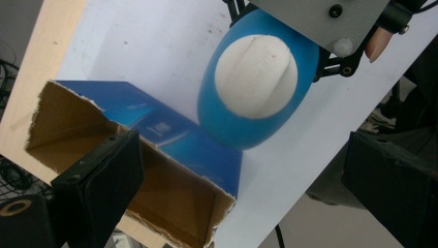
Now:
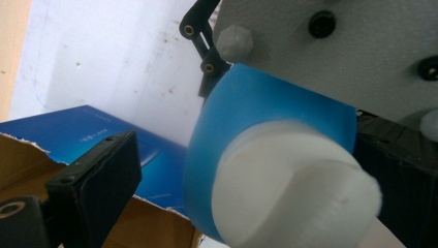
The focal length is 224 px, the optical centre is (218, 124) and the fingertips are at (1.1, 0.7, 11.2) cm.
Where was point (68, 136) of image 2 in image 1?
[116, 102]
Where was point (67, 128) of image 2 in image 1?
[114, 96]
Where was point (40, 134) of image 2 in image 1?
[95, 96]
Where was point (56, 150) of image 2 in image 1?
[109, 110]
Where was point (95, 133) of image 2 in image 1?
[137, 105]
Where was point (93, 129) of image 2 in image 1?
[135, 101]
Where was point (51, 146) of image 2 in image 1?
[104, 106]
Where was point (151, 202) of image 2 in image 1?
[188, 168]
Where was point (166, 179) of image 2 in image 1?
[199, 154]
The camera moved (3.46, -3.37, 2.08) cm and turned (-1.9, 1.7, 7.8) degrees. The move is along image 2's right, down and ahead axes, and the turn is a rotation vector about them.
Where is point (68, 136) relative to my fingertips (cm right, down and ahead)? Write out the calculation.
In image 1: (116, 102)
Lens distortion: small
With the camera's turn undone = (116, 102) rotated by (1.9, -1.7, -7.8) degrees = (105, 109)
Shift in x = 105 - 68 = 37 px
Pixels from centre = 105 - 218 = -113 px
Depth = (focal length * move right - pixels from centre * move ahead) / shift = (224 * 3.46 - (-113) * 2.08) / 37 = (775.04 - (-235.04)) / 37 = 1010.08 / 37 = 27.3 cm
Right of the camera ~ -18.4 cm
Down from the camera ~ 1.6 cm
Offset = (right, down, depth) - fingertips = (-18.4, 1.6, 27.3) - (1.1, 0.7, 11.2) = (-19.5, 0.9, 16.1) cm
Between the fingers? no
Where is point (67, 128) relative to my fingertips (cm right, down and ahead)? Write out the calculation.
In image 1: (114, 96)
Lens distortion: small
With the camera's turn undone = (114, 96) rotated by (1.9, -1.7, -7.8) degrees = (102, 103)
Shift in x = 102 - 67 = 35 px
Pixels from centre = 102 - 218 = -116 px
Depth = (focal length * move right - pixels from centre * move ahead) / shift = (224 * 3.46 - (-116) * 2.08) / 35 = (775.04 - (-241.28)) / 35 = 1016.32 / 35 = 29.0 cm
Right of the camera = (x - centre x) * depth / focal length = (67 - 218) * 29.0 / 224 = -19.5 cm
Down from the camera = (y - centre y) * depth / focal length = (128 - 124) * 29.0 / 224 = 0.5 cm
Offset = (right, down, depth) - fingertips = (-19.5, 0.5, 29.0) - (1.1, 0.7, 11.2) = (-20.6, -0.2, 17.8) cm
Between the fingers? no
